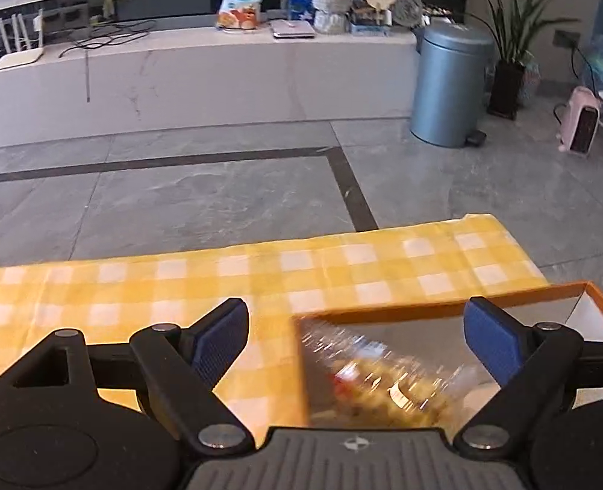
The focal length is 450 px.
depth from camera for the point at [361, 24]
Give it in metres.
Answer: The camera is 1.5 m from the point at [361, 24].
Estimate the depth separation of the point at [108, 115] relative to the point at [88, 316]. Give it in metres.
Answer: 1.0 m behind.
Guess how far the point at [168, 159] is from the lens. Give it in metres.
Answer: Depth: 1.4 m.
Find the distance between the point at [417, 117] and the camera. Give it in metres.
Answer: About 1.5 m from the camera.
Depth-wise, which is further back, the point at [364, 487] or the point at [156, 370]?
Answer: The point at [156, 370] is deeper.
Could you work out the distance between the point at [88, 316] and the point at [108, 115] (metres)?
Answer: My estimate is 1.3 m.
